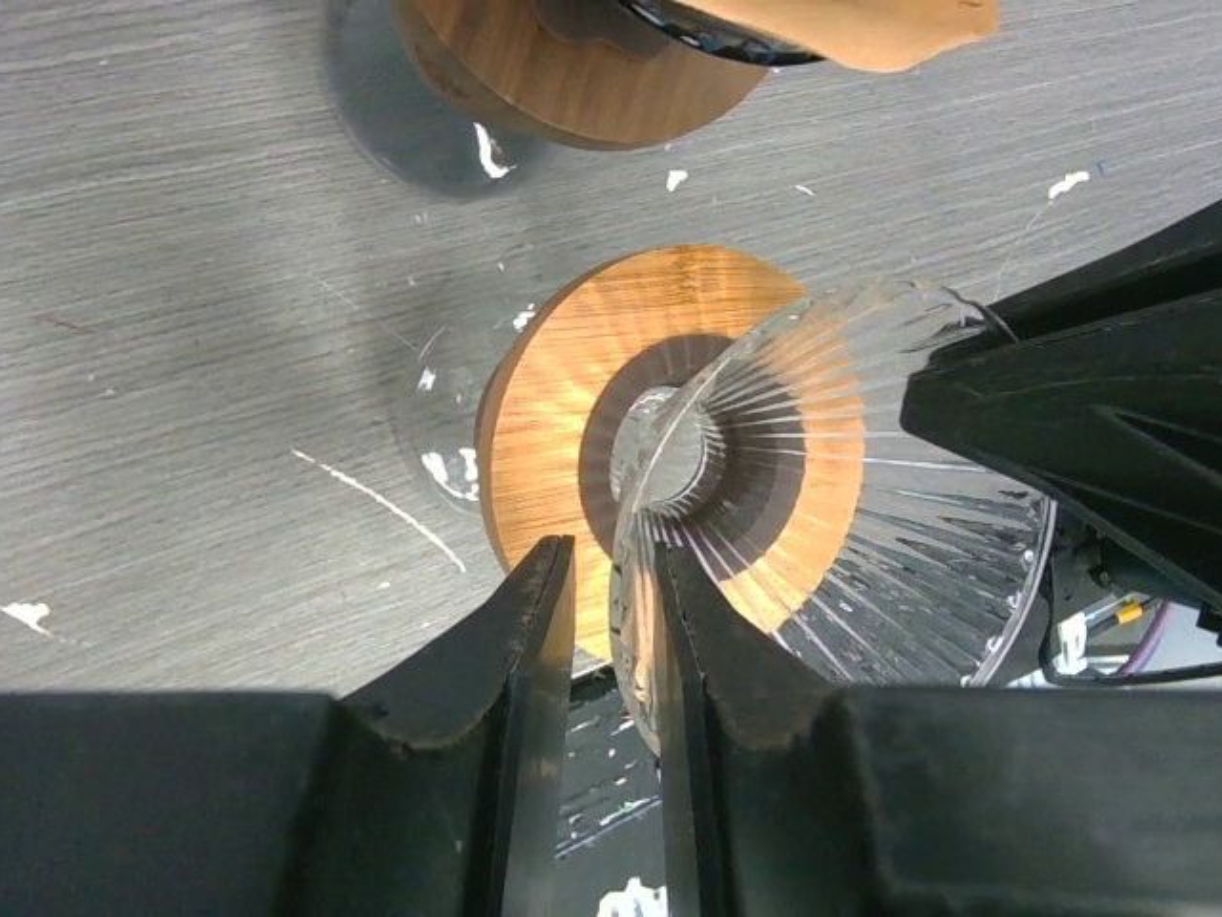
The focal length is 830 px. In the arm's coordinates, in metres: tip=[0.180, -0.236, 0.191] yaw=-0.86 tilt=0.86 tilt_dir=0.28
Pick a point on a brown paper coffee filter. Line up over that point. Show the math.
Brown paper coffee filter: pixel (879, 37)
Going straight down, the gripper lands at: (402, 464)
Gap right in the picture ≈ 0.024 m
Gap up in the picture ≈ 0.081 m
Picture right, in the arm's axes = (cos(yaw), sin(yaw)) = (cos(-0.86), sin(-0.86)) = (0.652, -0.758)
Picture up, in the arm's axes = (-sin(yaw), cos(yaw)) = (0.758, 0.652)
Move = gap right · picture right + gap up · picture up = 0.024 · (0.652, -0.758) + 0.081 · (0.758, 0.652) = (0.077, 0.035) m
New position = tip + move = (0.180, -0.236) + (0.077, 0.035) = (0.257, -0.201) m
Distance to move = √(0.077² + 0.035²) = 0.085 m
Already lined up (within 0.02 m)? 0.085 ≥ 0.02, so no
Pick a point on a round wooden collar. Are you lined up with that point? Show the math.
Round wooden collar: pixel (650, 316)
Going straight down, the gripper lands at: (402, 464)
Gap right in the picture ≈ 0.025 m
Gap up in the picture ≈ 0.046 m
Picture right, in the arm's axes = (cos(yaw), sin(yaw)) = (cos(-0.86), sin(-0.86)) = (0.652, -0.758)
Picture up, in the arm's axes = (-sin(yaw), cos(yaw)) = (0.758, 0.652)
Move = gap right · picture right + gap up · picture up = 0.025 · (0.652, -0.758) + 0.046 · (0.758, 0.652) = (0.051, 0.011) m
New position = tip + move = (0.180, -0.236) + (0.051, 0.011) = (0.231, -0.225) m
Distance to move = √(0.051² + 0.011²) = 0.052 m
Lined up (within 0.02 m)? 0.052 ≥ 0.02, so no
